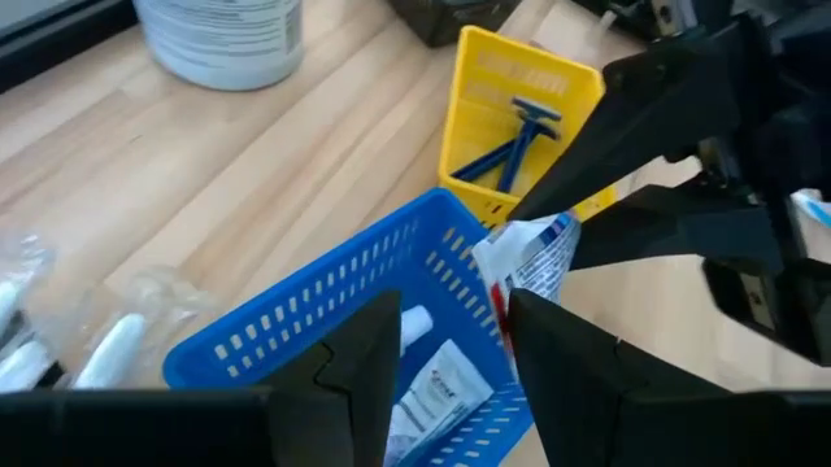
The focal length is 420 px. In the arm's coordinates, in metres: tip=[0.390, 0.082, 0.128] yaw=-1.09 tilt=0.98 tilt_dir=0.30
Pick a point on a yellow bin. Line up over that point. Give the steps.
Yellow bin: pixel (520, 91)
Spot straight below the gripper: (372, 415)
Gap right in the image ≈ 0.097 m
Gap up in the image ≈ 0.242 m
Image right, in the arm's axes = (cos(yaw), sin(yaw)) = (cos(-1.09), sin(-1.09)) = (0.462, -0.887)
Image up, in the arm's axes = (-sin(yaw), cos(yaw)) = (0.887, 0.462)
Move = gap right × image right + gap up × image up = 0.097 × (0.462, -0.887) + 0.242 × (0.887, 0.462) = (0.259, 0.026) m
Goal = tip + move = (0.390, 0.082) + (0.259, 0.026) = (0.649, 0.108) m
Length of the move = √(0.259² + 0.026²) = 0.260 m
Lined up before the move (within 0.02 m)? 0.260 ≥ 0.02, so no
